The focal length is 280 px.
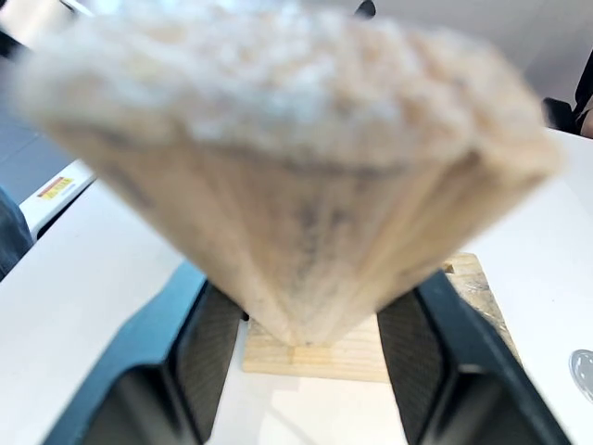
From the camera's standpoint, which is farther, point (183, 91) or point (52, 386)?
point (52, 386)

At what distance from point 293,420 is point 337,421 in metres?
0.034

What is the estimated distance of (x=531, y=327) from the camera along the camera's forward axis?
0.293 meters

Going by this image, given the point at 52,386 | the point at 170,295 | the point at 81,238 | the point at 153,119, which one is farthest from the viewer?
the point at 81,238

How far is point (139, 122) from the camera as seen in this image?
0.140ft

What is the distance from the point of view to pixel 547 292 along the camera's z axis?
32.6cm

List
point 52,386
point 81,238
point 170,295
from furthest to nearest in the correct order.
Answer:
point 81,238, point 52,386, point 170,295

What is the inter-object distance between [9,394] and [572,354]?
1.610 ft

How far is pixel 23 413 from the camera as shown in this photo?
0.632ft

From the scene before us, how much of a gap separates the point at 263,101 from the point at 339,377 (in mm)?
237

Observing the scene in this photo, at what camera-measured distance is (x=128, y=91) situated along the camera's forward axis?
0.043m

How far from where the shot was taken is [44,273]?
25.9 centimetres

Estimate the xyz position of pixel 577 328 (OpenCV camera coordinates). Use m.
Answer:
(0.300, 0.100, 0.300)

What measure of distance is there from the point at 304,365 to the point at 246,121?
22.8 cm

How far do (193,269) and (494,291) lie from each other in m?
0.350

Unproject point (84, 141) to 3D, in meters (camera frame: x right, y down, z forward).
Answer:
(-0.034, -0.015, 0.044)

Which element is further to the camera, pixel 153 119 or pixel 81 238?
pixel 81 238

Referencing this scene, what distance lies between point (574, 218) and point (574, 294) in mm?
166

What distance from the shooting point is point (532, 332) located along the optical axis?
28.9cm

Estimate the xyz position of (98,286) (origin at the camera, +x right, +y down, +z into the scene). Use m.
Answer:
(-0.185, 0.046, 0.259)

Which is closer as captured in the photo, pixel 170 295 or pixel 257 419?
pixel 170 295

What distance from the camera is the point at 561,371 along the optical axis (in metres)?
0.266

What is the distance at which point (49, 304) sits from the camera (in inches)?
9.53
